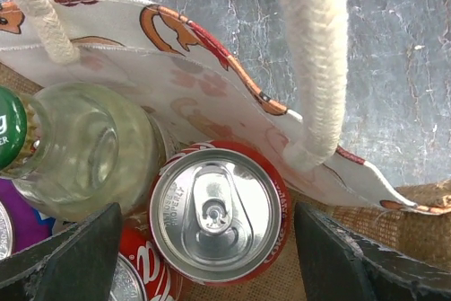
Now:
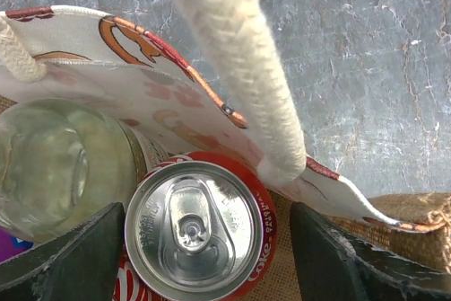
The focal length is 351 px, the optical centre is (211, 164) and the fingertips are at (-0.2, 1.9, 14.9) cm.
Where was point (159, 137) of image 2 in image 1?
[171, 125]
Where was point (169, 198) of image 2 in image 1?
[193, 182]
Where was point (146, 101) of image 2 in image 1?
[168, 89]
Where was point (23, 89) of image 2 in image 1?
[48, 72]
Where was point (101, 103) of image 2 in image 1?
[123, 89]
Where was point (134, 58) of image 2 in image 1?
[167, 46]
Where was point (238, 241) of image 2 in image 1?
[257, 225]
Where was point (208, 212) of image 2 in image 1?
[230, 197]
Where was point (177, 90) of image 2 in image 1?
[203, 78]
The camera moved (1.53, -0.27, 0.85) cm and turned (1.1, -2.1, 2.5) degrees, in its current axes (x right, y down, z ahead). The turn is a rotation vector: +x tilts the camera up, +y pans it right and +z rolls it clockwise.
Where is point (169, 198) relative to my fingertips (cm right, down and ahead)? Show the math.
Match in image 1: (193, 182)
Lens distortion: small
Without the rotation = (193, 182) rotated by (-1.1, 2.1, -2.5) degrees = (207, 189)
Parallax in x = 207 - 169 = 38 px
Pixels from centre = 207 - 211 = -4 px
Depth = (focal length * move right - pixels from centre * move ahead) / parallax = (351 * 1.53 - (-4) * 0.85) / 38 = (537.03 - (-3.4)) / 38 = 540.43 / 38 = 14.2 cm
Right of the camera = (x - centre x) * depth / focal length = (169 - 211) * 14.2 / 351 = -1.7 cm
Down from the camera = (y - centre y) * depth / focal length = (198 - 164) * 14.2 / 351 = 1.4 cm
From the fingertips = (right, down, depth) - fingertips = (-1.7, 1.4, 14.2) - (-0.2, 1.9, 14.9) = (-1.5, -0.5, -0.7) cm
Between the fingers? yes
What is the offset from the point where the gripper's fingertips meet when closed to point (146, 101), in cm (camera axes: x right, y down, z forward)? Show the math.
Match in image 1: (168, 89)
Lens distortion: small
Without the rotation = (168, 89) rotated by (-1.1, 2.1, -2.5) degrees = (178, 98)
Parallax in x = 178 - 146 = 32 px
Pixels from centre = 178 - 211 = -33 px
Depth = (focal length * move right - pixels from centre * move ahead) / parallax = (351 * 1.53 - (-33) * 0.85) / 32 = (537.03 - (-28.05)) / 32 = 565.08 / 32 = 17.7 cm
Right of the camera = (x - centre x) * depth / focal length = (146 - 211) * 17.7 / 351 = -3.3 cm
Down from the camera = (y - centre y) * depth / focal length = (101 - 164) * 17.7 / 351 = -3.2 cm
From the fingertips = (right, down, depth) - fingertips = (-3.3, -3.2, 17.7) - (-0.2, 1.9, 14.9) = (-3.1, -5.1, 2.8) cm
Between the fingers? no
